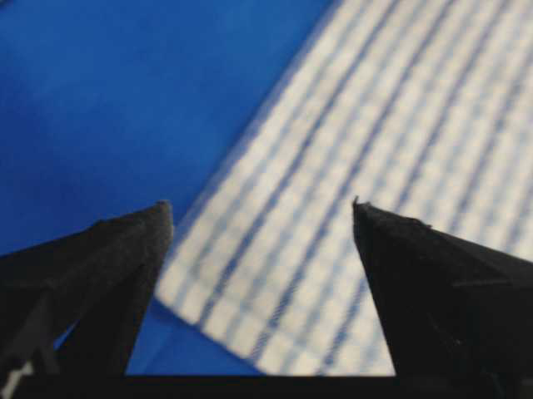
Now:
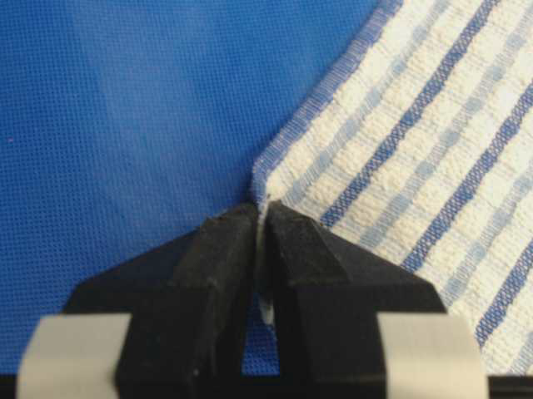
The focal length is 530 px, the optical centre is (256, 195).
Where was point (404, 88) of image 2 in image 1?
[256, 191]
